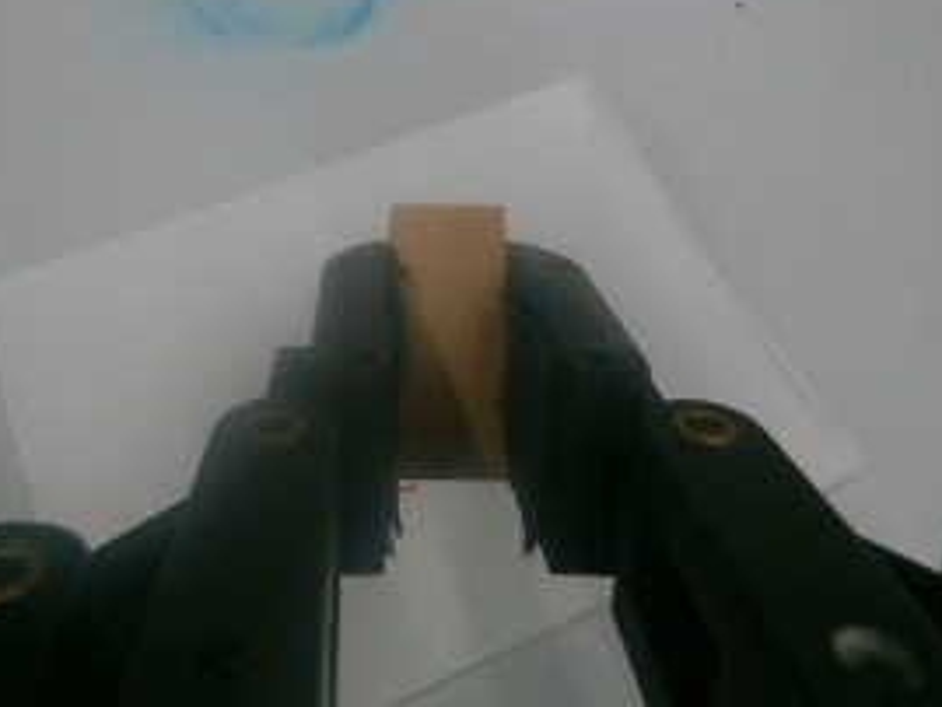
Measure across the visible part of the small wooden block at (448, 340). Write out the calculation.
Physical size ≈ 3.7 cm
Edges: (448, 208), (448, 477)
Size in the image = 477 - 208 = 269 px
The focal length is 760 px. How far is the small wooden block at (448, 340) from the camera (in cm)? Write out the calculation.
Distance from the camera = focal length × physical size / size in the image = 760 × 3.7 / 269 = 10.5 cm
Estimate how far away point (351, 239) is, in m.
0.167
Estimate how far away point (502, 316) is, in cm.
10.0
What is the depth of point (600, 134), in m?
0.179
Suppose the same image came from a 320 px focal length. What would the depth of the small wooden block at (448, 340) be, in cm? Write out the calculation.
Distance from the camera = focal length × physical size / size in the image = 320 × 3.7 / 269 = 4.4 cm
